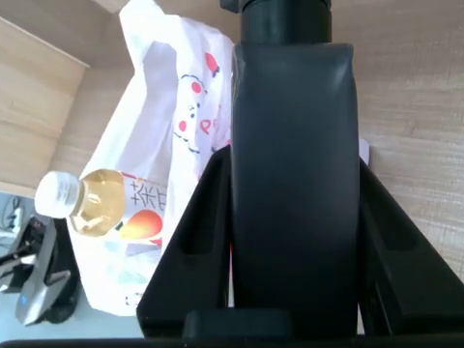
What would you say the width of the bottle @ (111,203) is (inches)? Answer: 2.5
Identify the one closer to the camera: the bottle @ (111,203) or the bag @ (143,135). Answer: bottle
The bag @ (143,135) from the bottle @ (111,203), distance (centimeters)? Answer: 17.2
